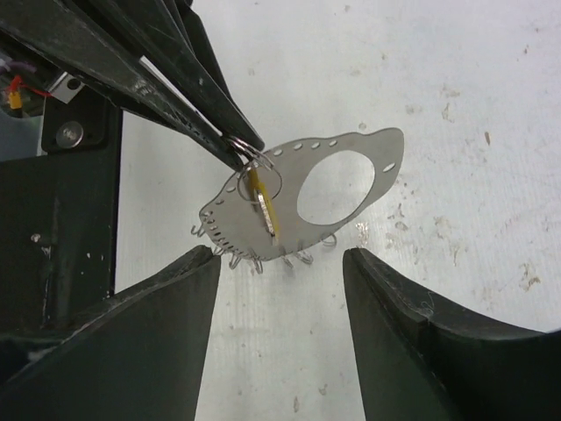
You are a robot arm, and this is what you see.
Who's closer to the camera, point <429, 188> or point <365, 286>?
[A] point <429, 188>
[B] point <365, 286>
[B] point <365, 286>
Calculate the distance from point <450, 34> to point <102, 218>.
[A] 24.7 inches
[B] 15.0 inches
[B] 15.0 inches
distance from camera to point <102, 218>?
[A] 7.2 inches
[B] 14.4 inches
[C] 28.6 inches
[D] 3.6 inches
[B] 14.4 inches
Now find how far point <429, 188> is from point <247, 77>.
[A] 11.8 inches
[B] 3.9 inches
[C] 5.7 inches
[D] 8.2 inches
[D] 8.2 inches
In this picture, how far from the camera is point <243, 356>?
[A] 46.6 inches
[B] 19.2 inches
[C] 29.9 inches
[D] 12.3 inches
[D] 12.3 inches
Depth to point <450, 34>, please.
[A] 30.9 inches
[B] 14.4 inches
[B] 14.4 inches
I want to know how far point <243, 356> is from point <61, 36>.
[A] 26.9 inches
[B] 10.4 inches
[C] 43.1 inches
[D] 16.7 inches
[B] 10.4 inches
